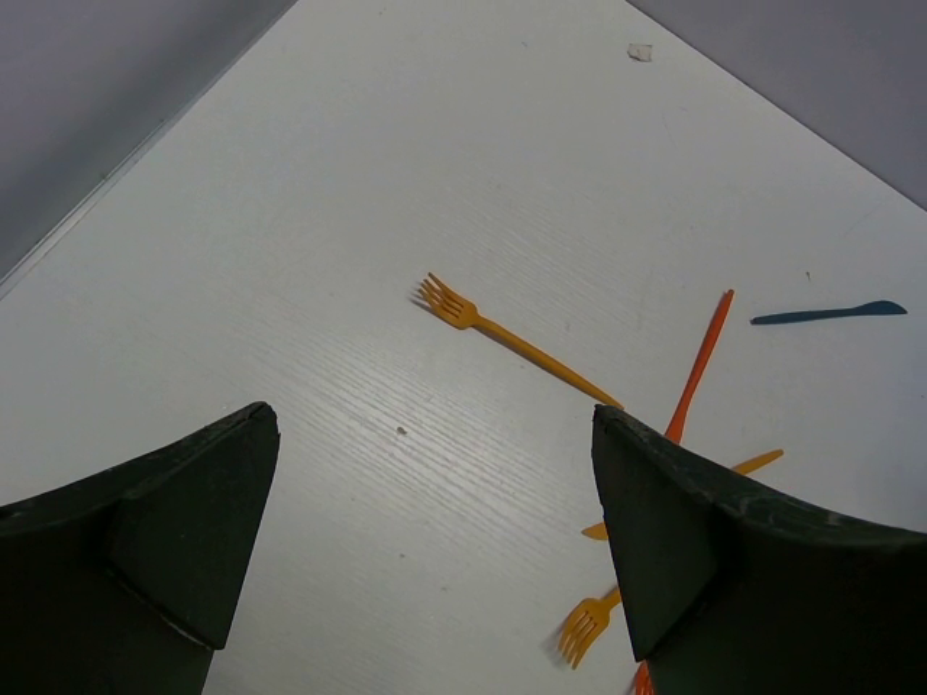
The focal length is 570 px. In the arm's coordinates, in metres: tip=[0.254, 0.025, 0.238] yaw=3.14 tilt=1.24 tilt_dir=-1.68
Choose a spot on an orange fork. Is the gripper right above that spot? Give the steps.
Orange fork: at (507, 338)
Where the gripper would land: (338, 494)
Offset right in the image ≈ 0.115 m
Offset up in the image ≈ 0.115 m
Image right, in the arm's axes = (cos(yaw), sin(yaw)) = (cos(3.14), sin(3.14)) = (-1.000, 0.002)
Image up, in the arm's axes = (-sin(yaw), cos(yaw)) = (-0.002, -1.000)
Move = offset right × image right + offset up × image up = 0.115 × (-1.000, 0.002) + 0.115 × (-0.002, -1.000) = (-0.115, -0.115) m
Goal = tip + move = (0.254, 0.025) + (-0.115, -0.115) = (0.139, -0.090) m
Length of the move = √((-0.115)² + (-0.115)²) = 0.163 m
Lined up (within 0.02 m)? 0.163 ≥ 0.02, so no
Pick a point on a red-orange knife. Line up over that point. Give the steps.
Red-orange knife: at (698, 367)
Where the gripper would land: (338, 494)
Offset right in the image ≈ 0.278 m
Offset up in the image ≈ 0.107 m
Image right, in the arm's axes = (cos(yaw), sin(yaw)) = (cos(3.14), sin(3.14)) = (-1.000, 0.002)
Image up, in the arm's axes = (-sin(yaw), cos(yaw)) = (-0.002, -1.000)
Move = offset right × image right + offset up × image up = 0.278 × (-1.000, 0.002) + 0.107 × (-0.002, -1.000) = (-0.278, -0.106) m
Goal = tip + move = (0.254, 0.025) + (-0.278, -0.106) = (-0.024, -0.081) m
Length of the move = √((-0.278)² + (-0.106)²) = 0.298 m
Lined up to begin with (within 0.02 m)? 0.298 ≥ 0.02, so no
